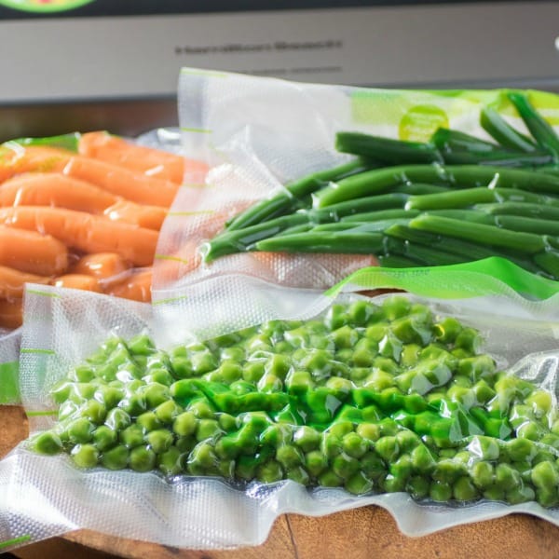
Looking through the camera, the green pea at (448, 470) is about 44 cm away.
Between point (52, 472) and the green bean at (293, 196), the object deeper in the scene is the green bean at (293, 196).
Looking through the camera, the orange vegetable at (137, 156) is about 57 cm away.
Point (270, 159) has a depth from the camera of 57 cm.
In the real scene, the orange vegetable at (137, 156) and the green bean at (293, 196) are separated by 7 cm, point to point.
